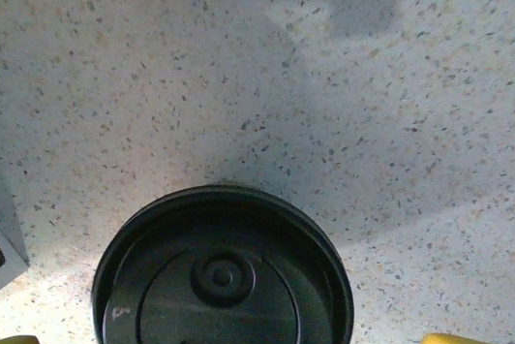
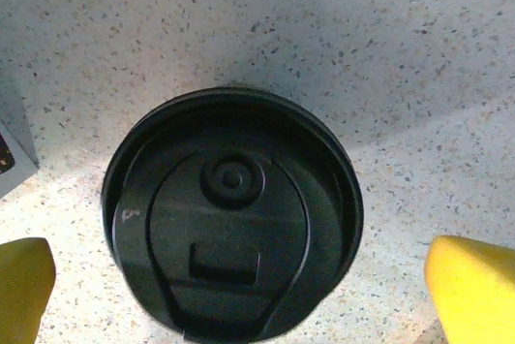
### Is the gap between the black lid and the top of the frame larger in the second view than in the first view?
no

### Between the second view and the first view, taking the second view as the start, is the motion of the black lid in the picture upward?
no

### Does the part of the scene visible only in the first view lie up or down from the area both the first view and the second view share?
up

